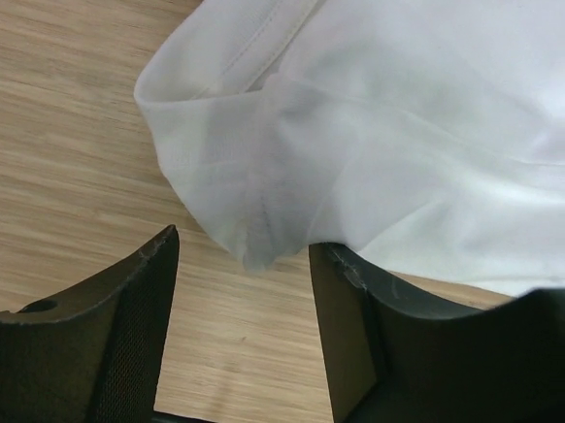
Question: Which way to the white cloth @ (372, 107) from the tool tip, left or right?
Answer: Right

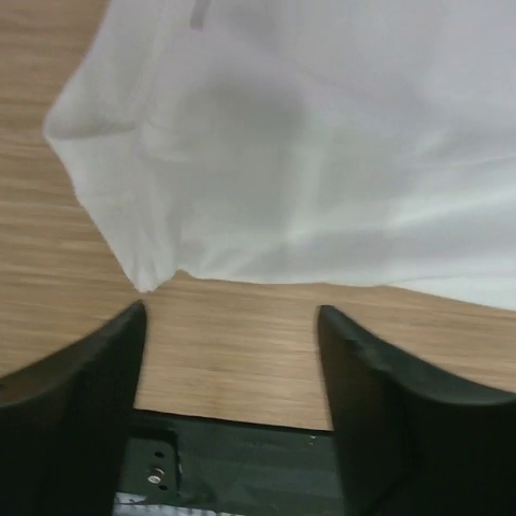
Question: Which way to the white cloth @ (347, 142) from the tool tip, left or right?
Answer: Right

